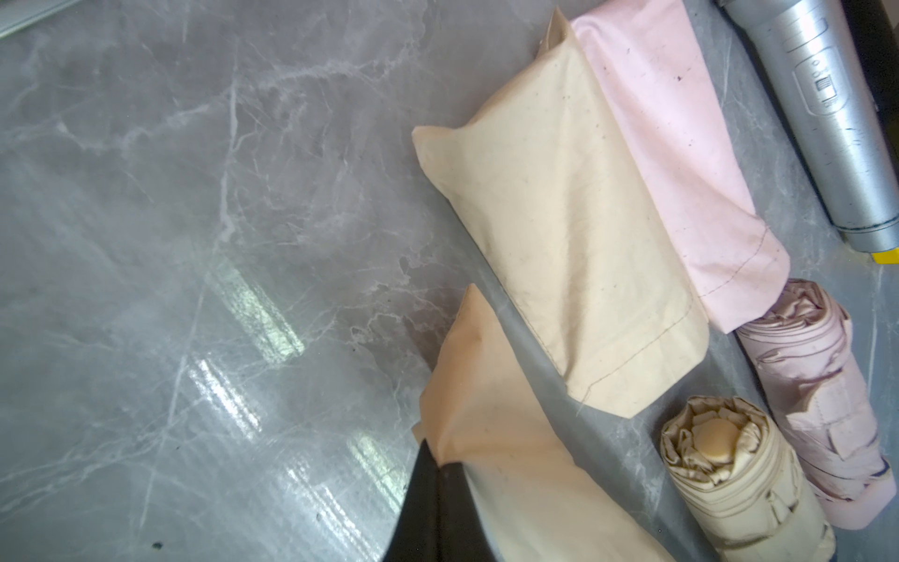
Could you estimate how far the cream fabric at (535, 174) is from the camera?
approximately 12.9 centimeters
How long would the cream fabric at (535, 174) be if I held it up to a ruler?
approximately 16.0 centimeters
